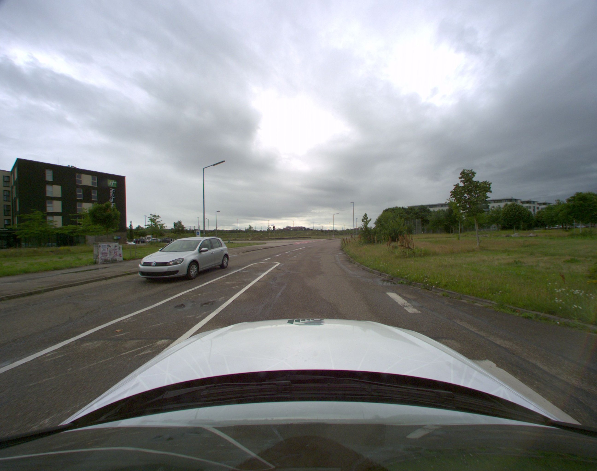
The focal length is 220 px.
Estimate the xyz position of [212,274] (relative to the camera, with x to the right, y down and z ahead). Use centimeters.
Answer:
(-346, 152, 851)

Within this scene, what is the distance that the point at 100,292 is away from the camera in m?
5.84

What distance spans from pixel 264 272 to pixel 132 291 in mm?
4056

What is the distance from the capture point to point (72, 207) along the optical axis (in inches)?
1803

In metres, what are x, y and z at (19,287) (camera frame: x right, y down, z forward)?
(-7.85, 1.46, 6.19)

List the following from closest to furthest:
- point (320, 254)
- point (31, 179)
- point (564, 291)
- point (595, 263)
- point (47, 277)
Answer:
point (564, 291), point (595, 263), point (47, 277), point (320, 254), point (31, 179)

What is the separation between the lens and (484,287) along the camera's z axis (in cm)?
540

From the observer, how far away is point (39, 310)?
14.7ft

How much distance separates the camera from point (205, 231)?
2263 centimetres

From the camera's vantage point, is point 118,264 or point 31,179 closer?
point 118,264

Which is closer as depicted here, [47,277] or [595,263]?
[595,263]

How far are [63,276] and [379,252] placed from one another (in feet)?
44.6

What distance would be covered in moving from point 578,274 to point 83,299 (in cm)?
1147

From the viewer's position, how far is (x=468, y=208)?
1671 cm

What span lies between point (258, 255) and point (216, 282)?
9.38 m

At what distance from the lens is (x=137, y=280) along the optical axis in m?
7.32

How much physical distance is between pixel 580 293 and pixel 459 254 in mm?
8938

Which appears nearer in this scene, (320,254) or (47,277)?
(47,277)

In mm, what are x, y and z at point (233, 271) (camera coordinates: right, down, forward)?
(-2756, 1483, 8862)

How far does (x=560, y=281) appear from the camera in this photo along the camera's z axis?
199 inches

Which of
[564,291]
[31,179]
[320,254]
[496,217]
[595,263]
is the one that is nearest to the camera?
[564,291]

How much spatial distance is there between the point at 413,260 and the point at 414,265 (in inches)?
52.5

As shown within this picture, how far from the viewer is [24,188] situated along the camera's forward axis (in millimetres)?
40686
